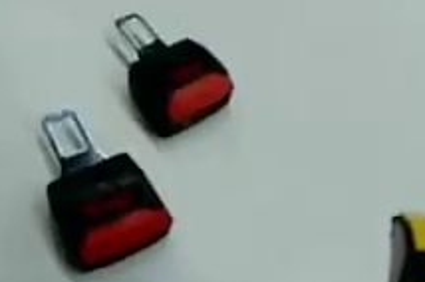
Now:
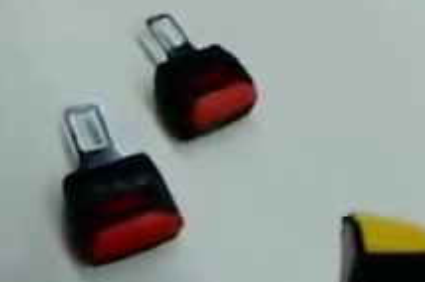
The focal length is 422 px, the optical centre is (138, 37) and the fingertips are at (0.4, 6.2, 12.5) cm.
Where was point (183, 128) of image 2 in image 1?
[162, 125]
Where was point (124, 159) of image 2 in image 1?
[105, 161]
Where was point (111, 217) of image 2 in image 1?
[98, 220]
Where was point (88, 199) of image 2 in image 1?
[73, 204]
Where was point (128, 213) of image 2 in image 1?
[115, 215]
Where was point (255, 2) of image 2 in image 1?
out of view
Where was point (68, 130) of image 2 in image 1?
[47, 137]
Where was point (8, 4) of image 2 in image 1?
out of view
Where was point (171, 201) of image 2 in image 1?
[157, 199]
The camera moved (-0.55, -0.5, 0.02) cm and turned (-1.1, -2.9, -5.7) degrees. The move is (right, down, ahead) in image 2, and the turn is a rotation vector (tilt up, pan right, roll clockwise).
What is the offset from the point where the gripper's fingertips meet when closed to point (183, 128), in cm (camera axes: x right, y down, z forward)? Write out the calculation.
In image 1: (162, 125)
Lens distortion: small
Corrected for the turn = (162, 125) rotated by (1.1, 2.9, 5.7) degrees = (175, 120)
Shift in x = 175 - 183 = -8 px, too small to triangulate
Estimated depth ~ 23.6 cm
Right of the camera = (x - centre x) * depth / focal length = (183 - 138) * 23.6 / 422 = 2.5 cm
Down from the camera = (y - centre y) * depth / focal length = (128 - 37) * 23.6 / 422 = 5.1 cm
From the fingertips = (right, down, depth) - fingertips = (2.5, 5.1, 23.6) - (0.4, 6.2, 12.5) = (2.1, -1.1, 11.1) cm
Would closing now pinch that exact spot? no
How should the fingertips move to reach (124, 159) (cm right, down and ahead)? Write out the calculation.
In image 1: (105, 161)
Lens distortion: too large to triangulate
Estimated depth ~ 21.1 cm
Right of the camera ~ -0.7 cm
Down from the camera ~ 6.3 cm
From the fingertips = (right, down, depth) - fingertips = (-0.7, 6.3, 21.1) - (0.4, 6.2, 12.5) = (-1.1, 0.1, 8.6) cm
Would closing now pinch that exact spot? no
